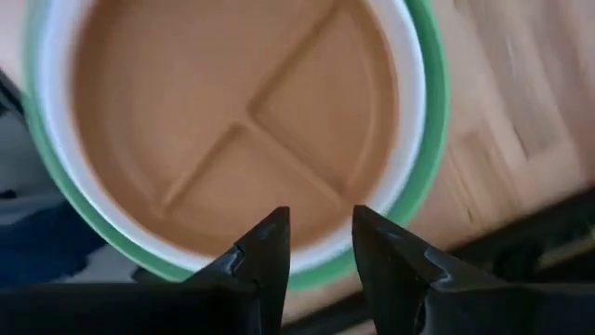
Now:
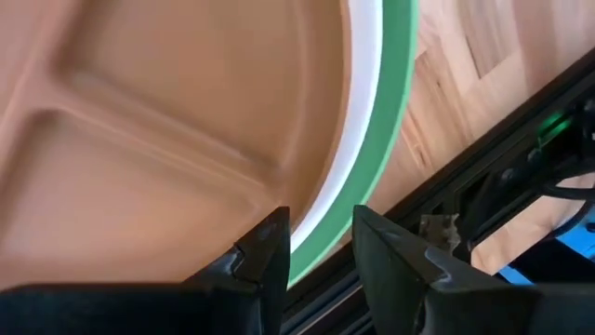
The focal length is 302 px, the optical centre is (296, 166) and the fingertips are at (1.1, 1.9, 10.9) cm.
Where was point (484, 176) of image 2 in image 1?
[528, 240]
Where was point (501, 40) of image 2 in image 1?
[547, 130]
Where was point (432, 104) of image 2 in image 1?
[481, 173]
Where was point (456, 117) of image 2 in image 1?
[505, 188]
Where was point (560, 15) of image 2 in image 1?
out of view
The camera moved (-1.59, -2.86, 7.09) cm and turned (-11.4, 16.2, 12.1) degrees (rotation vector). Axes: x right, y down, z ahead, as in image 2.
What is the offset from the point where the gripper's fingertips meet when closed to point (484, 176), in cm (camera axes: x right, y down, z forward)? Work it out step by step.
Same point in image 1: (528, 240)
Lens distortion: small
Without the rotation = (528, 240) rotated by (11.4, -16.2, -12.1) degrees = (415, 139)
Parallax in x = 415 - 484 = -69 px
Pixels from centre = 415 - 296 = 119 px
Depth = (focal length * move right - pixels from centre * move ahead) / parallax = (302 * (-1.59) - 119 * 7.09) / (-69) = (-480.18 - 843.71) / (-69) = -1323.89 / (-69) = 19.2 cm
Right of the camera = (x - centre x) * depth / focal length = (484 - 296) * 19.2 / 302 = 12.0 cm
Down from the camera = (y - centre y) * depth / focal length = (176 - 166) * 19.2 / 302 = 0.6 cm
Offset = (right, down, depth) - fingertips = (12.0, 0.6, 19.2) - (1.1, 1.9, 10.9) = (10.9, -1.3, 8.3) cm
Between the fingers? no
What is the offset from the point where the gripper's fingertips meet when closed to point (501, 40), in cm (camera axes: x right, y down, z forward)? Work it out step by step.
Same point in image 1: (547, 130)
Lens distortion: small
Without the rotation = (547, 130) rotated by (11.4, -16.2, -12.1) degrees = (420, 39)
Parallax in x = 420 - 501 = -81 px
Pixels from centre = 420 - 296 = 124 px
Depth = (focal length * move right - pixels from centre * move ahead) / parallax = (302 * (-1.59) - 124 * 7.09) / (-81) = (-480.18 - 879.16) / (-81) = -1359.34 / (-81) = 16.8 cm
Right of the camera = (x - centre x) * depth / focal length = (501 - 296) * 16.8 / 302 = 11.4 cm
Down from the camera = (y - centre y) * depth / focal length = (40 - 166) * 16.8 / 302 = -7.0 cm
Offset = (right, down, depth) - fingertips = (11.4, -7.0, 16.8) - (1.1, 1.9, 10.9) = (10.3, -8.9, 5.9) cm
Between the fingers? no
